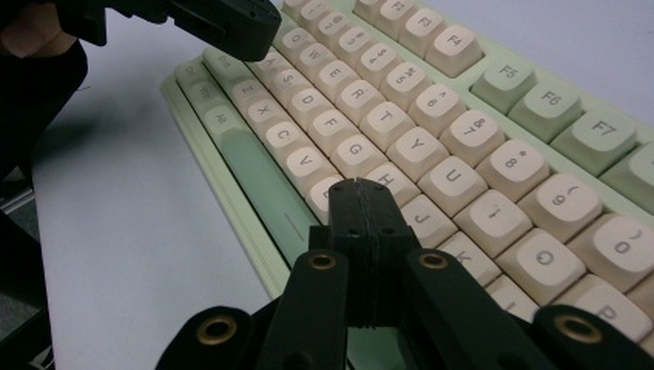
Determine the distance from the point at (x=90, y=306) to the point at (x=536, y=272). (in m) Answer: about 0.183 metres
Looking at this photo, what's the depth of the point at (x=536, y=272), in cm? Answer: about 9.8 centimetres
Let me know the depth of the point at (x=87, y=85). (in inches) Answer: about 9.7 inches
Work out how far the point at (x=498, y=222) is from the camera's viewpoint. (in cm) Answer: about 10.7 centimetres
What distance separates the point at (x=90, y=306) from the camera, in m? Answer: about 0.154 metres
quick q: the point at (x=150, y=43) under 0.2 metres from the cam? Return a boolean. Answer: false
